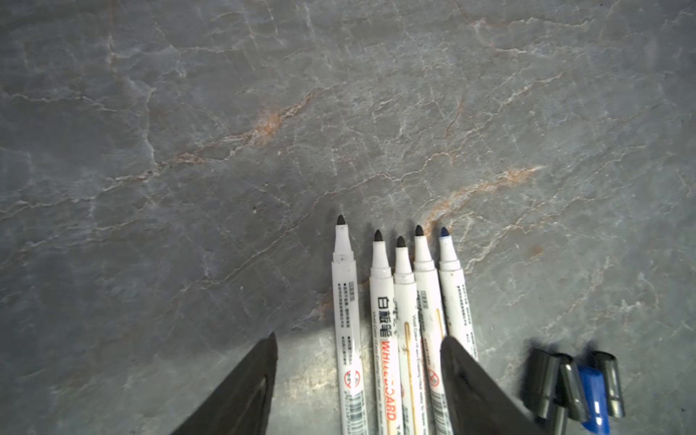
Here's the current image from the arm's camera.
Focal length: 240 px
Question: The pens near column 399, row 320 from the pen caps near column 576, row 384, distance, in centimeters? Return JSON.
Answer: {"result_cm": 12.1}

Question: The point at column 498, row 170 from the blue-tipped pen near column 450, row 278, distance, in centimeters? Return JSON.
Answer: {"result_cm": 7.8}

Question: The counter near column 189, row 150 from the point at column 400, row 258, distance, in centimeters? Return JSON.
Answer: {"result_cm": 13.1}

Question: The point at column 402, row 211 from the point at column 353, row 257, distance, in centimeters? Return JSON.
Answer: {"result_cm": 4.0}

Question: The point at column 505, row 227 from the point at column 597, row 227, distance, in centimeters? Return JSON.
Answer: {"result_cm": 7.7}

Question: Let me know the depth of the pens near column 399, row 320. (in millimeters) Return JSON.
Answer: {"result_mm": 144}

